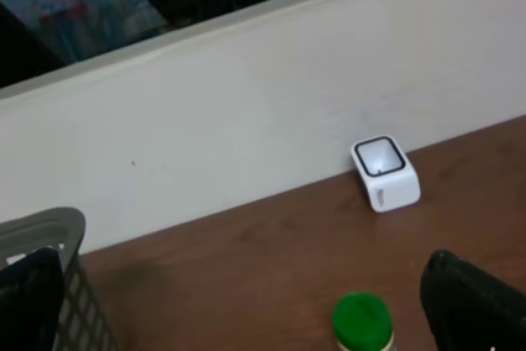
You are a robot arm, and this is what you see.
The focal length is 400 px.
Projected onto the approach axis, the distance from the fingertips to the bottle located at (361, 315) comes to 24 centimeters.
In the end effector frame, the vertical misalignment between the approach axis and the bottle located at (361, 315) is 32 centimeters down.
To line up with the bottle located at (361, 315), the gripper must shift right.
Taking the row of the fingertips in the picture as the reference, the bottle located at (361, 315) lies below it.
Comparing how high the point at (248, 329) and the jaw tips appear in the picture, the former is lower.
